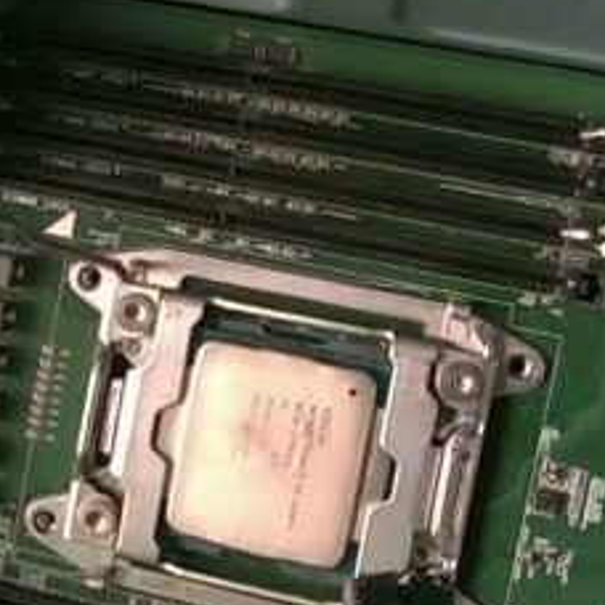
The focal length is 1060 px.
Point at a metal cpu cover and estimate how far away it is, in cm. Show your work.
Pixel: (256, 449)
Endpoints: (86, 404), (473, 472)
Size in pixels = √((473 - 86)² + (472 - 404)²) = 393 px
Real size ≈ 8.2 cm
Distance = focal length · real size / size in pixels = 1060 · 8.2 / 393 = 22.1 cm
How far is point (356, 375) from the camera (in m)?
0.22
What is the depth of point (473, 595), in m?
0.22
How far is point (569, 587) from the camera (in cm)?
21.6
